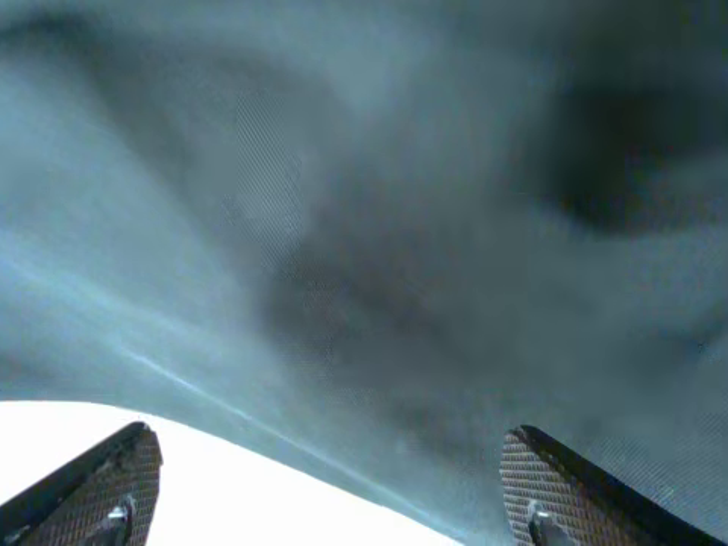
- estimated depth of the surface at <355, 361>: 175 millimeters
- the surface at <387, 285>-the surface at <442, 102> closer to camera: the surface at <442, 102>
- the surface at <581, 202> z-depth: 131 millimeters
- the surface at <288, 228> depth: 158 millimeters
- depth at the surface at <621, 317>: 143 millimeters
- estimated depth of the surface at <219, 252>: 169 millimeters
